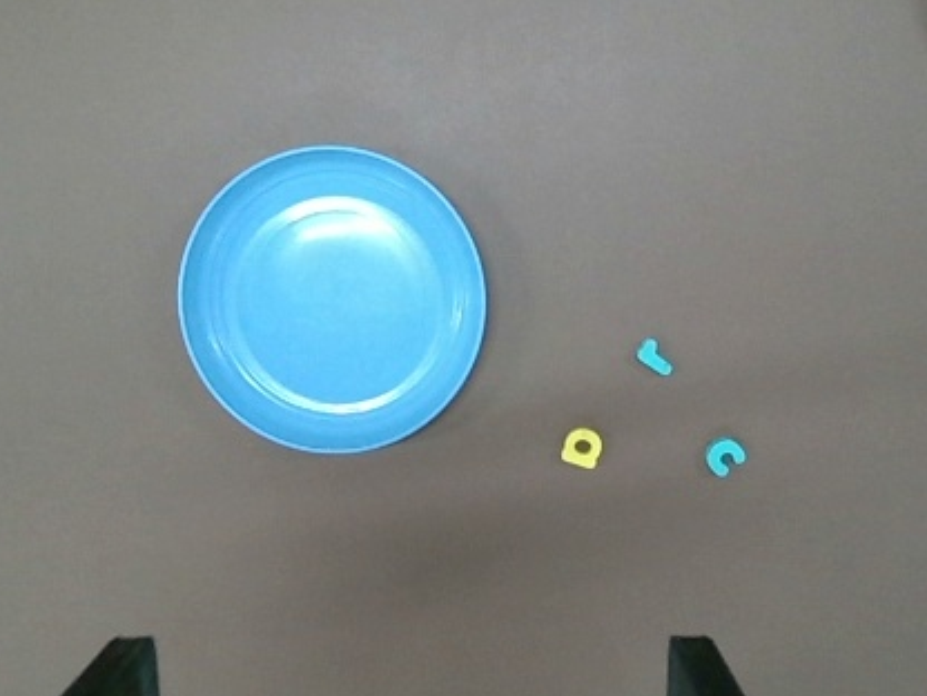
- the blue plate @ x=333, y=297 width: 19.8 centimetres
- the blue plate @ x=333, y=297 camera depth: 57.2 centimetres
